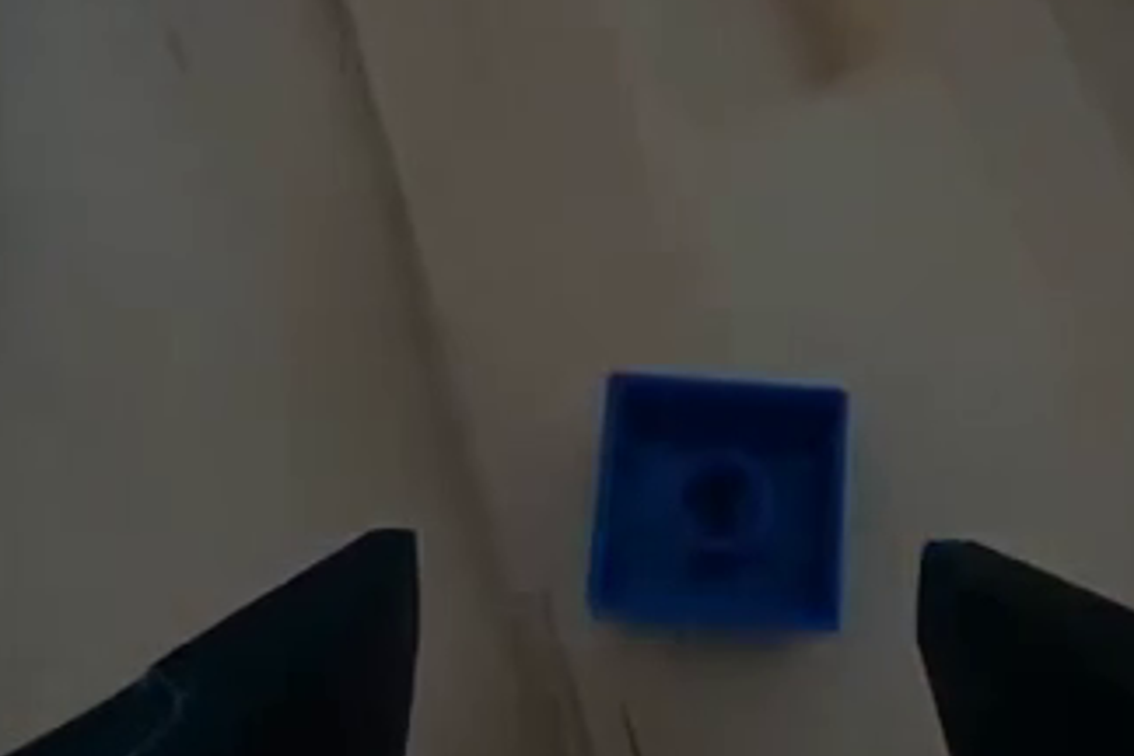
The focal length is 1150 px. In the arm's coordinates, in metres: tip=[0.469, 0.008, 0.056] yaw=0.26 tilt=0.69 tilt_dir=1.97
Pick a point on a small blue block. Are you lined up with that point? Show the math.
Small blue block: at (722, 449)
Where the gripper would land, going straight down: (691, 628)
Error right in the image: about 0.004 m
Error up in the image: about 0.024 m
Image right, in the arm's axes = (cos(yaw), sin(yaw)) = (cos(0.26), sin(0.26)) = (0.966, 0.257)
Image up, in the arm's axes = (-sin(yaw), cos(yaw)) = (-0.257, 0.966)
Move = error right * image right + error up * image up = 0.004 * (0.966, 0.257) + 0.024 * (-0.257, 0.966) = (-0.002, 0.024) m
New position = tip + move = (0.469, 0.008) + (-0.002, 0.024) = (0.467, 0.032) m
Distance to move = sqrt((-0.002)^2 + 0.024^2) = 0.024 m
Lined up (within 0.02 m)? 0.024 >= 0.02, so no
